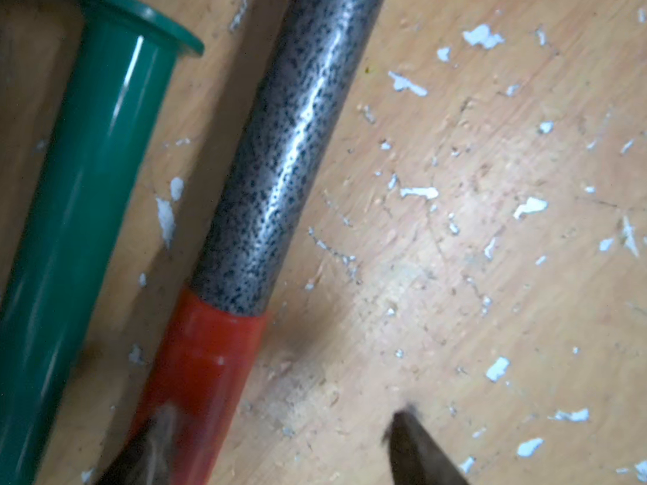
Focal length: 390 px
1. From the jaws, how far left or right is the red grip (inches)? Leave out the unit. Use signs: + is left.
0.6
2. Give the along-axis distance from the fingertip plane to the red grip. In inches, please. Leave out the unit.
0.4
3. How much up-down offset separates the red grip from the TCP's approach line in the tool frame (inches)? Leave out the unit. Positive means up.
0.6
